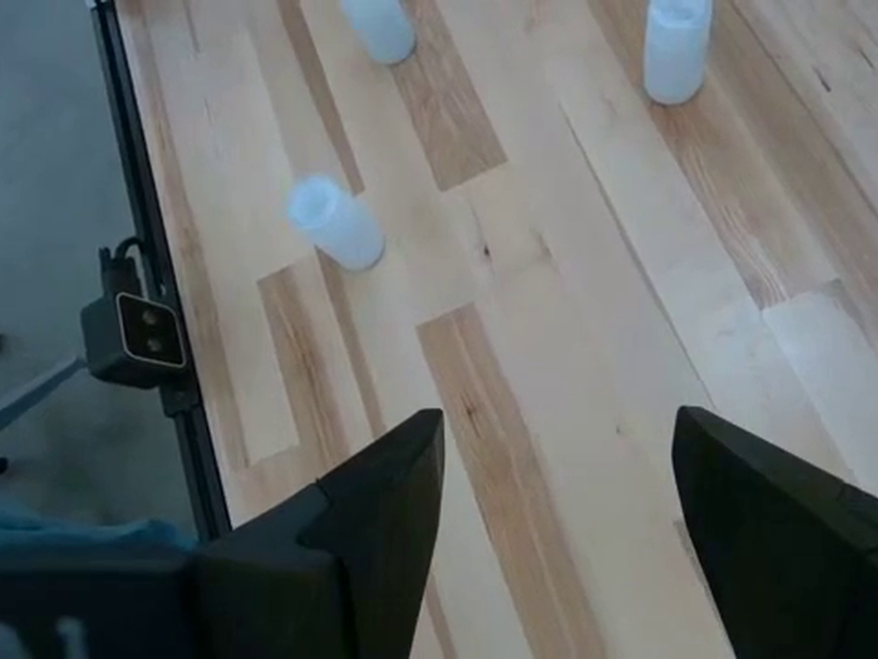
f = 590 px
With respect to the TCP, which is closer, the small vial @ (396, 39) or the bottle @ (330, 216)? the bottle
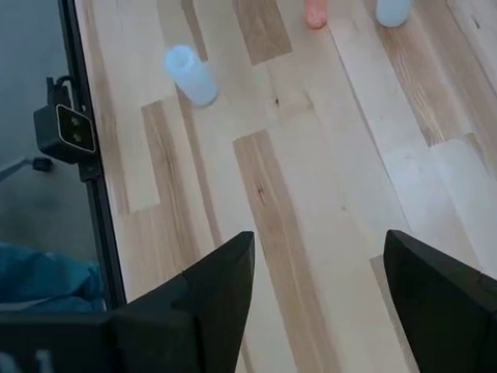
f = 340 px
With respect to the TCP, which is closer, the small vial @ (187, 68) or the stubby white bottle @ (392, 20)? the small vial
